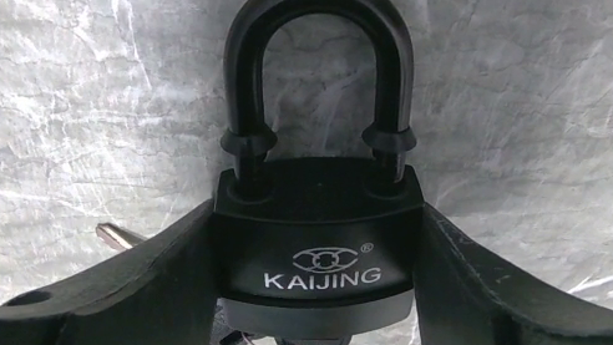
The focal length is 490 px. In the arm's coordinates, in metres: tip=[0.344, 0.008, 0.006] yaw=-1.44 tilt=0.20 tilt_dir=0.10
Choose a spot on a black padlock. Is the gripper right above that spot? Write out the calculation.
Black padlock: pixel (315, 241)
Where the gripper would land: (321, 207)
Gap right in the picture: about -0.001 m
Gap up in the picture: about 0.016 m (measured in the arm's xy plane; from this camera angle, the point appears below the landing spot)
Picture right, in the arm's axes = (cos(yaw), sin(yaw)) = (cos(-1.44), sin(-1.44)) = (0.130, -0.991)
Picture up, in the arm's axes = (-sin(yaw), cos(yaw)) = (0.991, 0.130)
Move = gap right * picture right + gap up * picture up = -0.001 * (0.130, -0.991) + 0.016 * (0.991, 0.130) = (0.016, 0.003) m
Target = tip + move = (0.344, 0.008) + (0.016, 0.003) = (0.360, 0.011) m
Distance to move = sqrt(0.016^2 + 0.003^2) = 0.016 m
Lined up (within 0.02 m)? 0.016 < 0.02, so yes
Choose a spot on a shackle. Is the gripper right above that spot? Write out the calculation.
Shackle: pixel (319, 60)
Where the gripper would land: (321, 207)
Gap right in the picture: about 0.000 m
Gap up in the picture: about 0.051 m
Picture right, in the arm's axes = (cos(yaw), sin(yaw)) = (cos(-1.44), sin(-1.44)) = (0.130, -0.991)
Picture up, in the arm's axes = (-sin(yaw), cos(yaw)) = (0.991, 0.130)
Move = gap right * picture right + gap up * picture up = 0.000 * (0.130, -0.991) + 0.051 * (0.991, 0.130) = (0.051, 0.007) m
Target = tip + move = (0.344, 0.008) + (0.051, 0.007) = (0.395, 0.015) m
Distance to move = sqrt(0.051^2 + 0.007^2) = 0.051 m
Lined up (within 0.02 m)? 0.051 >= 0.02, so no
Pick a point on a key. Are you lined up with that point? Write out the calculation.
Key: pixel (112, 236)
Where the gripper would land: (321, 207)
Gap right in the picture: about -0.070 m
Gap up in the picture: about -0.015 m
Picture right, in the arm's axes = (cos(yaw), sin(yaw)) = (cos(-1.44), sin(-1.44)) = (0.130, -0.991)
Picture up, in the arm's axes = (-sin(yaw), cos(yaw)) = (0.991, 0.130)
Move = gap right * picture right + gap up * picture up = -0.070 * (0.130, -0.991) + (-0.015) * (0.991, 0.130) = (-0.024, 0.067) m
Target = tip + move = (0.344, 0.008) + (-0.024, 0.067) = (0.320, 0.075) m
Distance to move = sqrt((-0.024)^2 + 0.067^2) = 0.071 m
Lined up (within 0.02 m)? 0.071 >= 0.02, so no
